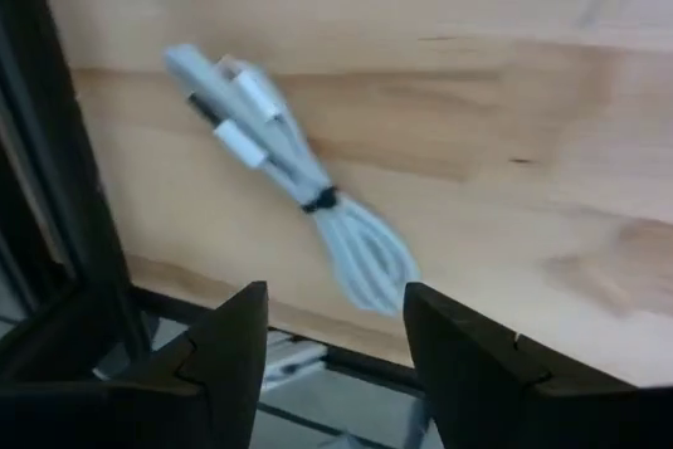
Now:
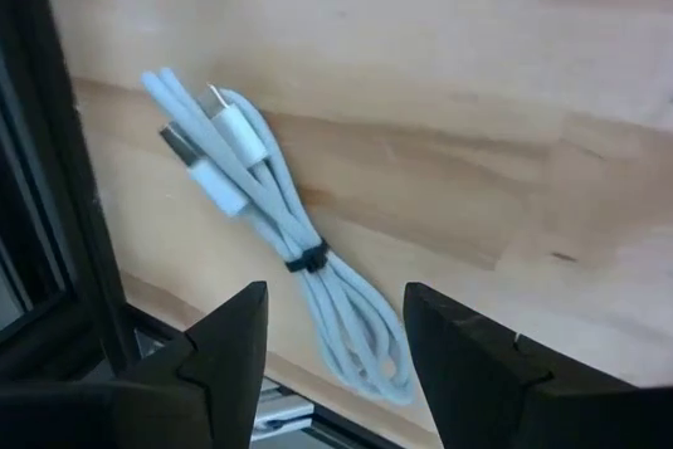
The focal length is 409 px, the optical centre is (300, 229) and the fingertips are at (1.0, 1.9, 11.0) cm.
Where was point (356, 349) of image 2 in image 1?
[373, 274]
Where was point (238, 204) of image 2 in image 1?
[259, 157]
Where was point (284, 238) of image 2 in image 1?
[298, 183]
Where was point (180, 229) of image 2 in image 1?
[187, 199]
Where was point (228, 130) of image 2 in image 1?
[244, 93]
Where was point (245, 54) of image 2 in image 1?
[244, 26]
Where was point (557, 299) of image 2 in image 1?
[519, 198]
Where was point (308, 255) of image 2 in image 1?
[320, 196]
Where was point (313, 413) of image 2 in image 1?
[327, 354]
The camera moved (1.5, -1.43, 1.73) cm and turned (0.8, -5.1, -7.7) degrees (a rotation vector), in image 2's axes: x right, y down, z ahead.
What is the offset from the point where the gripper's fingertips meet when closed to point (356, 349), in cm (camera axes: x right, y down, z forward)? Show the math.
Same point in image 1: (373, 274)
Lens distortion: small
Without the rotation = (373, 274) rotated by (-0.8, 5.1, 7.7) degrees = (404, 293)
Shift in y = 293 − 349 = -56 px
Pixels from centre = 293 − 229 = 64 px
Depth = (focal length × move down − pixels from centre × move ahead) / shift = (409 × (-1.43) − 64 × 1.73) / (-56) = (-584.87 − 110.72) / (-56) = -695.59 / (-56) = 12.4 cm
Right of the camera = (x − centre x) × depth / focal length = (356 − 300) × 12.4 / 409 = 1.7 cm
Down from the camera = (y − centre y) × depth / focal length = (349 − 229) × 12.4 / 409 = 3.6 cm
Offset = (right, down, depth) − fingertips = (1.7, 3.6, 12.4) − (1.0, 1.9, 11.0) = (0.7, 1.7, 1.4) cm
Is that point where the fingertips would close? no
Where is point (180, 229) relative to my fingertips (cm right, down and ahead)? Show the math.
Same point in image 1: (187, 199)
Lens distortion: small
Without the rotation = (187, 199) rotated by (-0.8, 5.1, 7.7) degrees = (230, 193)
Shift in x = 230 − 180 = 50 px
Pixels from centre = 230 − 300 = -70 px
Depth = (focal length × move right − pixels from centre × move ahead) / shift = (409 × 1.5 − (-70) × 1.73) / 50 = (613.5 − (-121.1)) / 50 = 734.6 / 50 = 14.7 cm
Right of the camera = (x − centre x) × depth / focal length = (180 − 300) × 14.7 / 409 = -4.3 cm
Down from the camera = (y − centre y) × depth / focal length = (229 − 229) × 14.7 / 409 = 0.0 cm
Offset = (right, down, depth) − fingertips = (-4.3, 0.0, 14.7) − (1.0, 1.9, 11.0) = (-5.3, -1.9, 3.7) cm
Is that point where the fingertips would close? no
